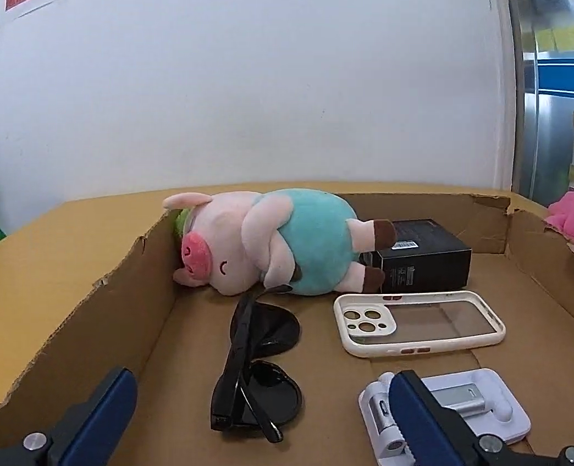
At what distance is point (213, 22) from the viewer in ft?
2.387

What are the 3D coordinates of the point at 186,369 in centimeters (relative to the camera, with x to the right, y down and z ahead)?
(-7.2, 9.7, 22.1)

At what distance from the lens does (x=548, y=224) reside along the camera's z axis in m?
0.324

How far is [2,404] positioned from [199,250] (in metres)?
0.206

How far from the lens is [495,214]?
15.90 inches

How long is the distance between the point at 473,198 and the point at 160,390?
42.0 cm

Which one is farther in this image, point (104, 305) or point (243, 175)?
point (243, 175)

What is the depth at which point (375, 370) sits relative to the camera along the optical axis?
8.66 inches

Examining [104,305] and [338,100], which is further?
[338,100]

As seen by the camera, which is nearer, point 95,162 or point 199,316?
point 199,316

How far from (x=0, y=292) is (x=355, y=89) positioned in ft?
2.842

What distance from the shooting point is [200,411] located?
0.603ft

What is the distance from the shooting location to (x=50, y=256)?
45.1 centimetres

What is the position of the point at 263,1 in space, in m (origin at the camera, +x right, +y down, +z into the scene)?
(-0.047, -0.597, 0.718)

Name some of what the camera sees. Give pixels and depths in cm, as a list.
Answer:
- cream phone case (418, 323): 27.1 cm
- plush pig (265, 243): 27.7 cm
- pig rest black sunglasses (259, 372): 21.1 cm
- pale grey folding phone stand (501, 409): 15.0 cm
- black carton (424, 262): 30.5 cm

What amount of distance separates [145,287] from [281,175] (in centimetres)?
66.9

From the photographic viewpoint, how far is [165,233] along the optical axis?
301mm

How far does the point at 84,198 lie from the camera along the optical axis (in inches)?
33.62
